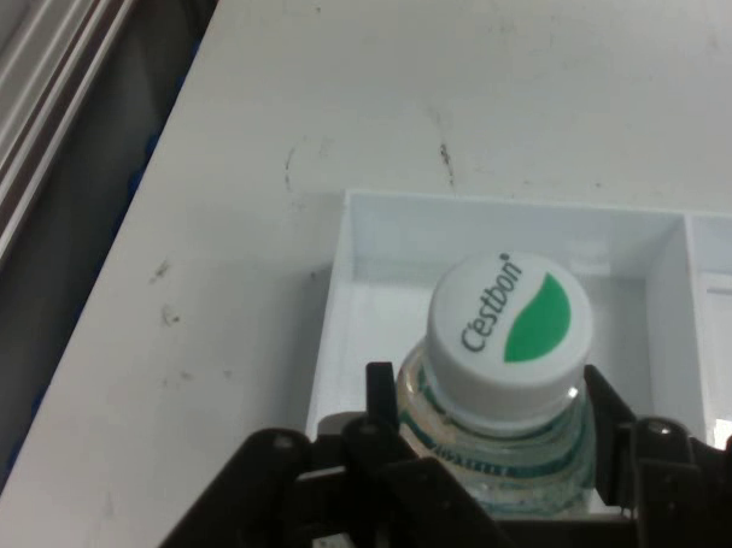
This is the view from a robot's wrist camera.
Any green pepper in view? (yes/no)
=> No
Next: the spot at <228, 443> or the cap, which is closer to the camera? Write "n/a" for anything that's not in the picture.
=> The cap
Which is more close to camera, the spot at <58, 30> or the spot at <513, 381>?
=> The spot at <513, 381>
Would the spot at <583, 216> be farther from the viewpoint than the spot at <410, 72>? (yes/no)
=> No
